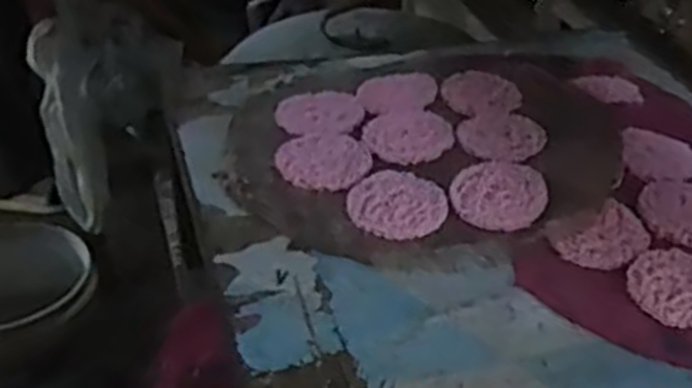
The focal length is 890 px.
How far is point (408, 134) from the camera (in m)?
0.81
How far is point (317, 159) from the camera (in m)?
0.77
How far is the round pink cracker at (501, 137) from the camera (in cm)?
80.6
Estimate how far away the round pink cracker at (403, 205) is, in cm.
72.8
